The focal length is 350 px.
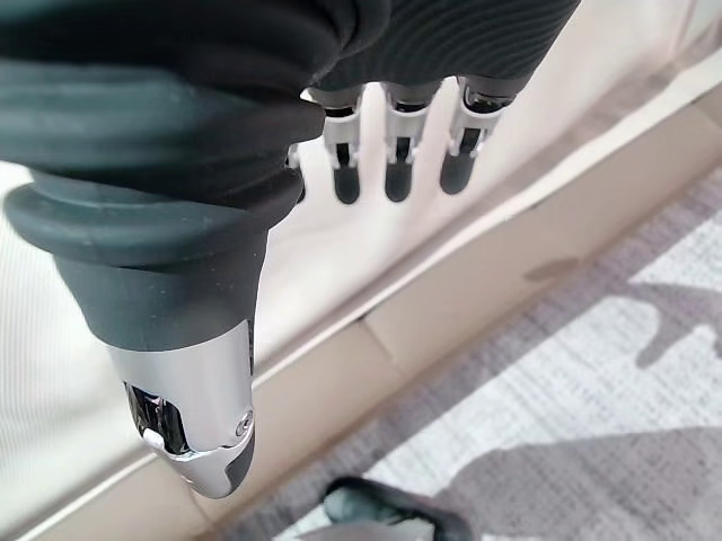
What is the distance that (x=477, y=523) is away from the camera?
18.90 inches

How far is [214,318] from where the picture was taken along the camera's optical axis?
0.064m

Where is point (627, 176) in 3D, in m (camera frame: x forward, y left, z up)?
(0.388, -0.309, 0.122)

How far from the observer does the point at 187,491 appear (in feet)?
1.053

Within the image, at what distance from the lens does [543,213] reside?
1.240 ft

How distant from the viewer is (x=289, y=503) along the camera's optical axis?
1.715 ft

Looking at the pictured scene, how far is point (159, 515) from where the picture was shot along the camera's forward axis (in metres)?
0.317

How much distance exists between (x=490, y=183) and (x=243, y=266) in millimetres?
332

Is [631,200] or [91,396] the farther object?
[631,200]

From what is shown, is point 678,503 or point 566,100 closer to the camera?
point 566,100

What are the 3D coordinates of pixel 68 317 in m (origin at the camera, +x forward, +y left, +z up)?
(0.229, 0.177, -0.019)

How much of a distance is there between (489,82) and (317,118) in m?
0.068

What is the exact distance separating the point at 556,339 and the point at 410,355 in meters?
0.350

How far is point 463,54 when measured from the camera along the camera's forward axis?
3.57 inches

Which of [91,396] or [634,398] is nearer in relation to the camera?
[91,396]

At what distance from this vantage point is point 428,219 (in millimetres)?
322

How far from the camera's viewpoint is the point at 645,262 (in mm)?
598

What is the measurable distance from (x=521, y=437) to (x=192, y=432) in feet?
1.839

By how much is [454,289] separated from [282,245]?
189 millimetres

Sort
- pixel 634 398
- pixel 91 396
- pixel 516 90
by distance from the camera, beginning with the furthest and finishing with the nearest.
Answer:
pixel 634 398 → pixel 91 396 → pixel 516 90

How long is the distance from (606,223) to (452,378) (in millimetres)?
299

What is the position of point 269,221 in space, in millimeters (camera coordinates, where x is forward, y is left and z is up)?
(63, 13, 12)

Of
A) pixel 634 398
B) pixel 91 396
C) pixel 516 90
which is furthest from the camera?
pixel 634 398
